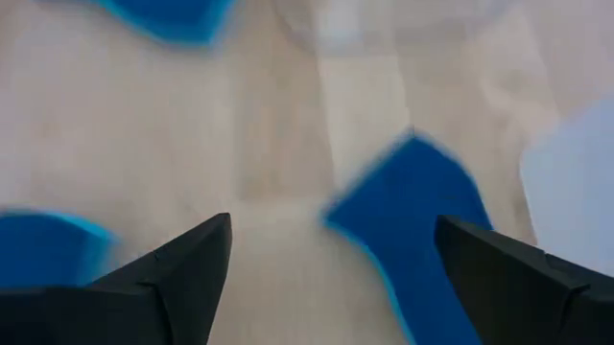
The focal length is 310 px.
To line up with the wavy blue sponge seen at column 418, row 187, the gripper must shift right.
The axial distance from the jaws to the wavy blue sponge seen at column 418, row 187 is 55 millimetres.
